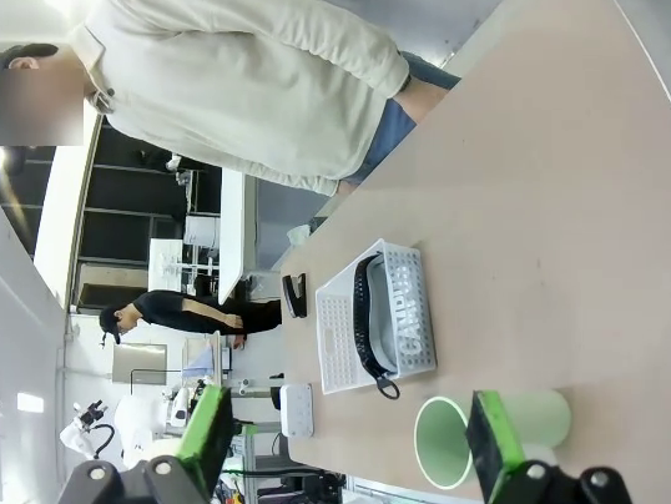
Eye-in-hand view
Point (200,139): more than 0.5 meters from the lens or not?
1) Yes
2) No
1

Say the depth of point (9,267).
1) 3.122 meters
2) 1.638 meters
1

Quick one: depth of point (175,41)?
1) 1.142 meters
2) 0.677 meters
2

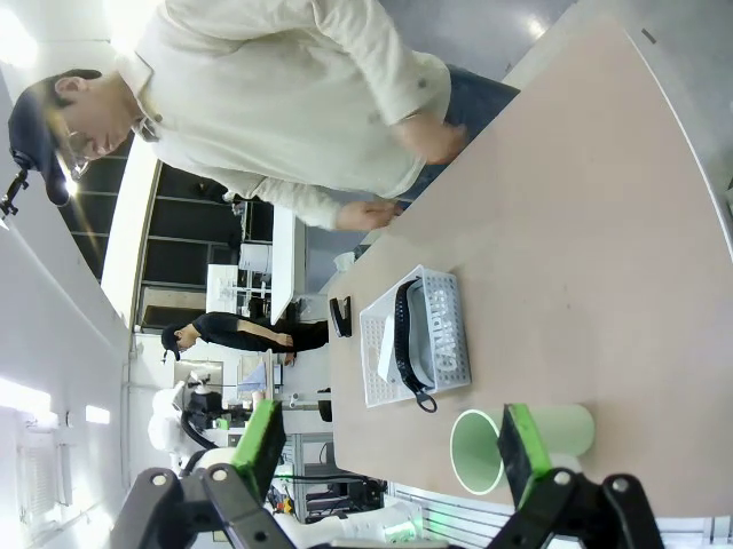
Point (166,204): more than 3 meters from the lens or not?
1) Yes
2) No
1

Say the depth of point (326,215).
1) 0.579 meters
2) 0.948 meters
2

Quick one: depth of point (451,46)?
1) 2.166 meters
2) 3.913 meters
1

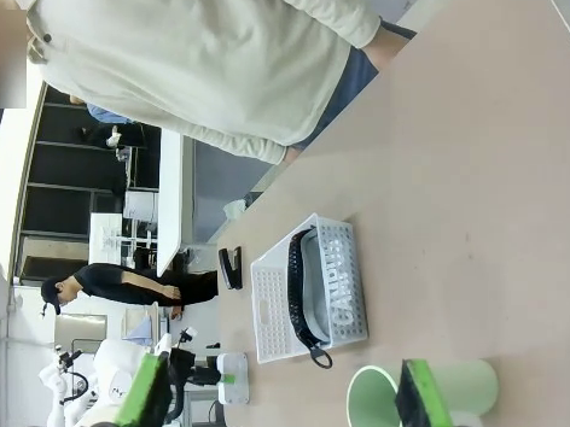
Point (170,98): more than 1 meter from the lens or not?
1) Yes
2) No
2

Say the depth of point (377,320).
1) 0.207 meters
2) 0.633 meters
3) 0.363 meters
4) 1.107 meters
2

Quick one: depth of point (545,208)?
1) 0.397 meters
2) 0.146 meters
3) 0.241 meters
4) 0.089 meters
1

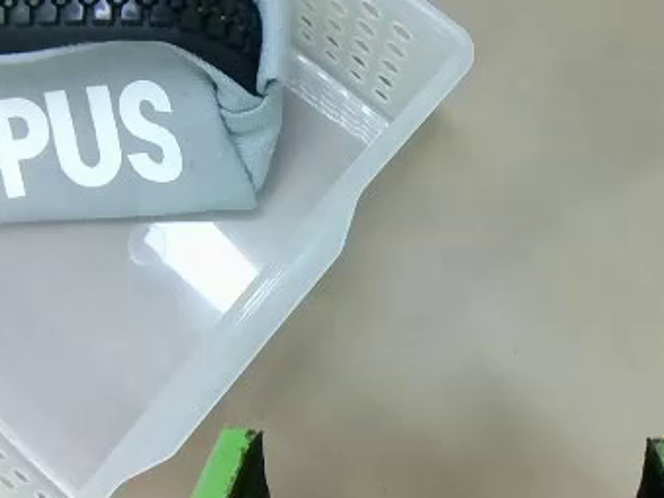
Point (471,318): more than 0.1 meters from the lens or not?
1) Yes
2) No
1

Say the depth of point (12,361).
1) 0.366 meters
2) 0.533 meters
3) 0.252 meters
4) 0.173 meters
3

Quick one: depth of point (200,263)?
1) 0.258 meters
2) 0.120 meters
1

